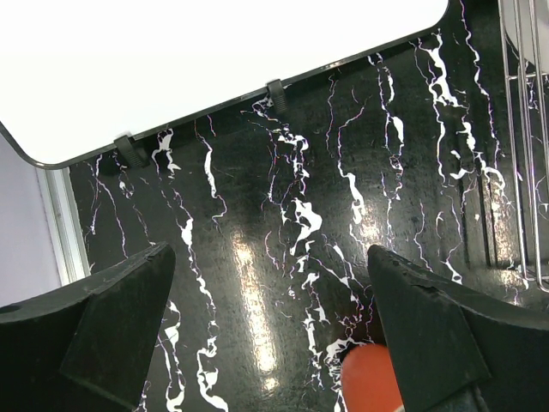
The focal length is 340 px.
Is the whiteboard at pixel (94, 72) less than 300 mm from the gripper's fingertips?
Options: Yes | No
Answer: Yes
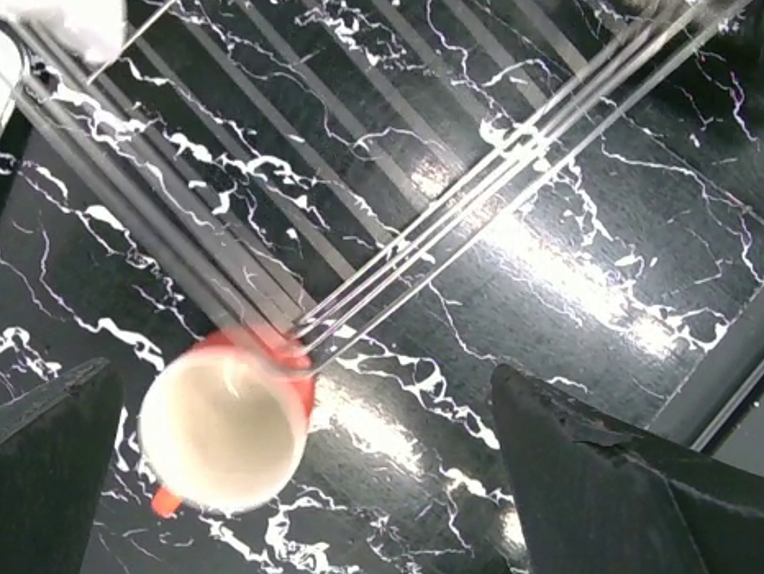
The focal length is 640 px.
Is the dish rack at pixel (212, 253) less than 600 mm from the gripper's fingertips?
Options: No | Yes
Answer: Yes
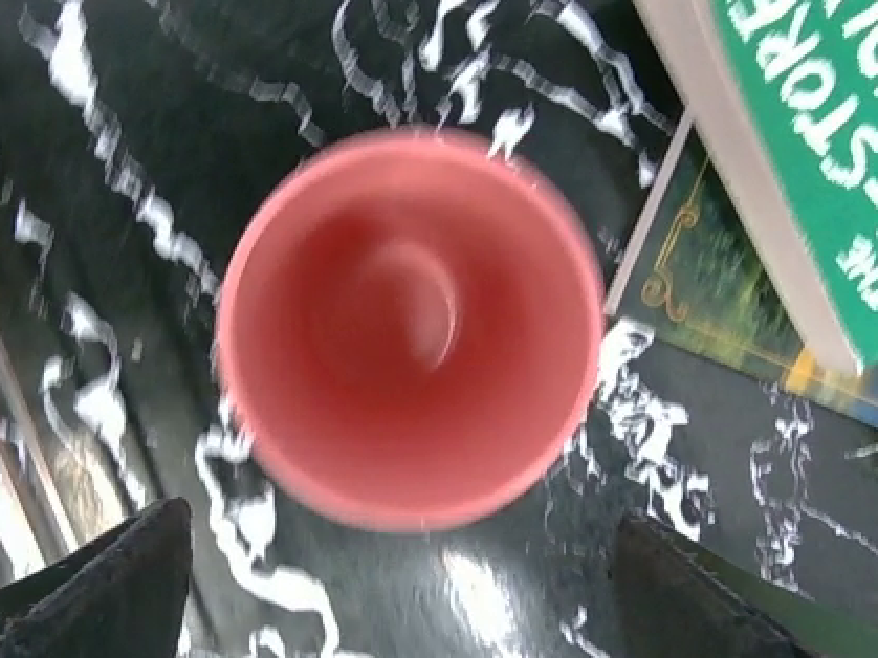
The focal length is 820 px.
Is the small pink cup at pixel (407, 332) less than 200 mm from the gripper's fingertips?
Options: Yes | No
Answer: Yes
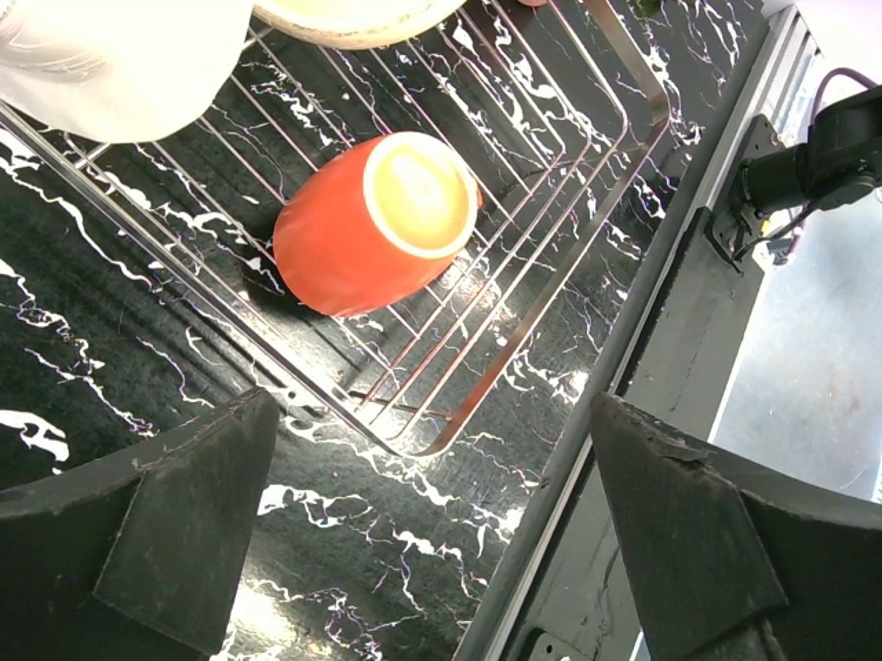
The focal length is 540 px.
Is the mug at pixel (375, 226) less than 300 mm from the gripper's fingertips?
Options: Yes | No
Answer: Yes
